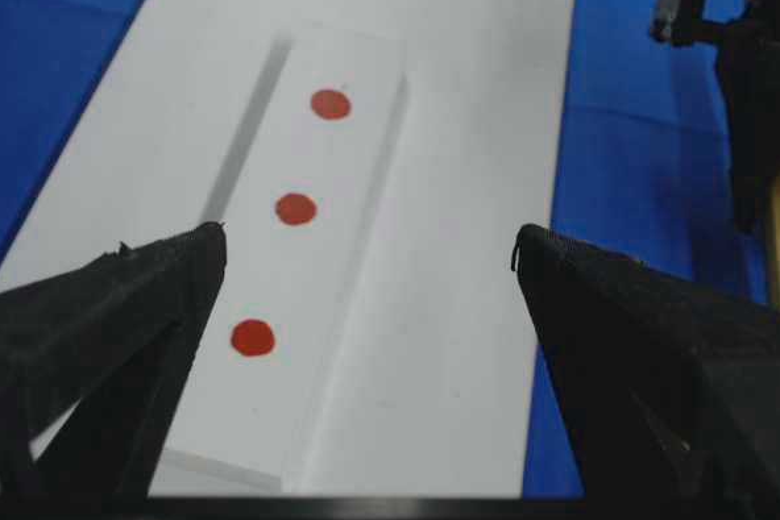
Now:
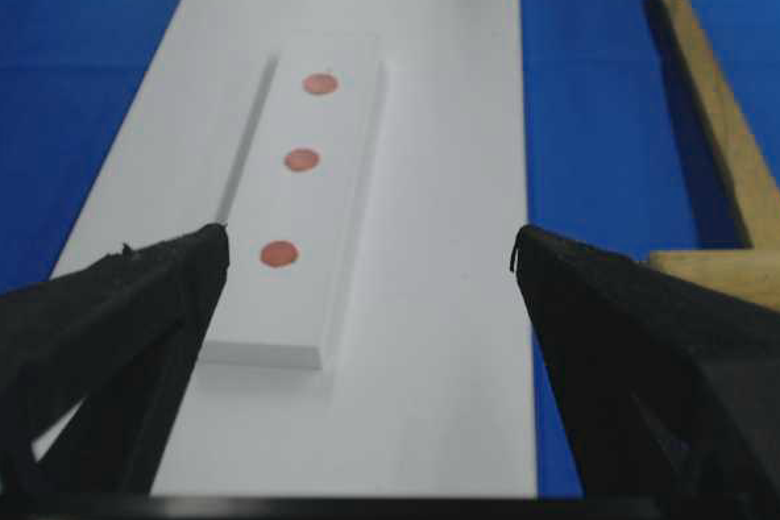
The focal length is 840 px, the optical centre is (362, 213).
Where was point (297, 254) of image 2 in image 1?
[273, 342]
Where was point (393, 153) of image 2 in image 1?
[399, 206]
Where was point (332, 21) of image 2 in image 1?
[354, 3]
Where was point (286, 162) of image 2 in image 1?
[277, 210]
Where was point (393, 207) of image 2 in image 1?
[390, 281]
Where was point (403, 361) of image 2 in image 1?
[374, 494]
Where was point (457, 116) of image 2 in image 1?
[479, 169]
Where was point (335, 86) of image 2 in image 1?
[346, 109]
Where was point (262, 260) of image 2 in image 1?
[234, 343]
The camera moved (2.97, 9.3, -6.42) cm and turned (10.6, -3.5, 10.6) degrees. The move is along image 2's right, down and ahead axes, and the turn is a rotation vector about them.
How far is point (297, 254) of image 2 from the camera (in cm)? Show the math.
Same point in image 1: (273, 342)
Lens distortion: small
Corrected for the turn = (273, 342) rotated by (-10.6, 3.5, -10.6) degrees = (363, 516)
Disparity in y = 516 − 254 = 262 px
Pixels from centre = 516 − 213 = 303 px
Depth = (focal length × move down − pixels from centre × move ahead) / disparity = (840 × 9.3 − 303 × (-6.42)) / 262 = (7812 − (-1945.26)) / 262 = 9757.26 / 262 = 37.2 cm
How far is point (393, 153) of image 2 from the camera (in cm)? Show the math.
Same point in image 1: (399, 206)
Lens distortion: small
Corrected for the turn = (399, 206) rotated by (-10.6, 3.5, -10.6) degrees = (464, 351)
Disparity in y = 351 − 153 = 198 px
Pixels from centre = 351 − 213 = 138 px
Depth = (focal length × move down − pixels from centre × move ahead) / disparity = (840 × 9.3 − 138 × (-6.42)) / 198 = (7812 − (-885.96)) / 198 = 8697.96 / 198 = 43.9 cm
